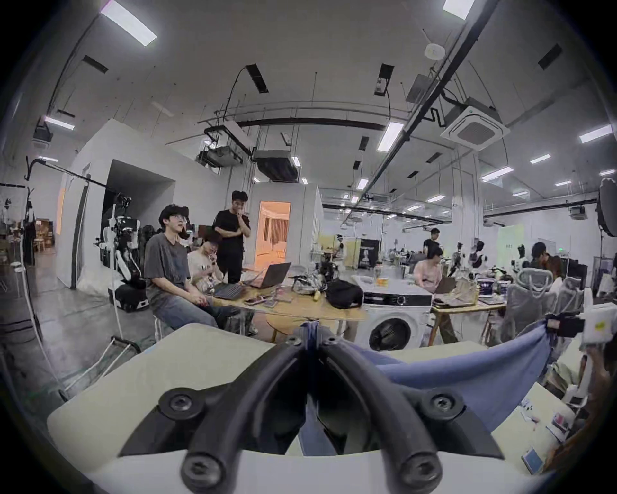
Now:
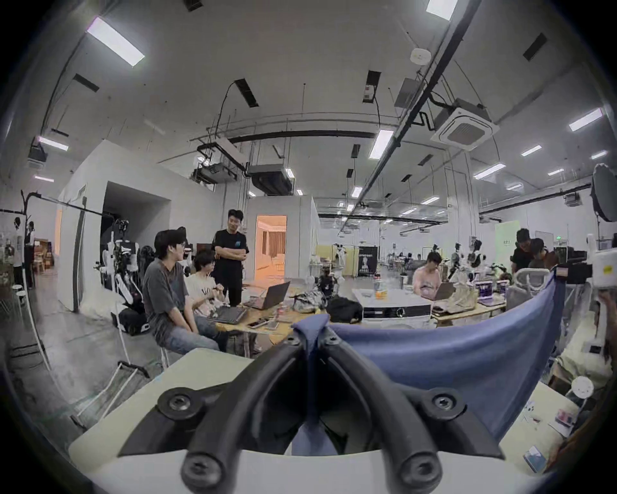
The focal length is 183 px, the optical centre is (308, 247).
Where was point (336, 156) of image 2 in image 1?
[344, 147]
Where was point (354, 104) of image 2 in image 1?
[365, 95]
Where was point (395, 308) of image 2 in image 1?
[396, 296]
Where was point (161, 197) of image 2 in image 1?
[166, 177]
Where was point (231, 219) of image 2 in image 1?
[234, 203]
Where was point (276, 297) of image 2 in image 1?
[275, 276]
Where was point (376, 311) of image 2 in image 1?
[376, 297]
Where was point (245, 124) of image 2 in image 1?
[253, 108]
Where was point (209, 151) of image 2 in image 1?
[216, 134]
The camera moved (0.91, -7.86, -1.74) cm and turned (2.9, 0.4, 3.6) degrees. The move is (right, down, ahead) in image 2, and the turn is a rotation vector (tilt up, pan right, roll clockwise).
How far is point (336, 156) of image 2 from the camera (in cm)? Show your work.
Match in image 1: (344, 147)
Lens distortion: too large to triangulate
Estimated depth ≈ 700.9 cm
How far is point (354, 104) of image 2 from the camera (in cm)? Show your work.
Match in image 1: (365, 95)
Lens distortion: too large to triangulate
Estimated depth ≈ 392.6 cm
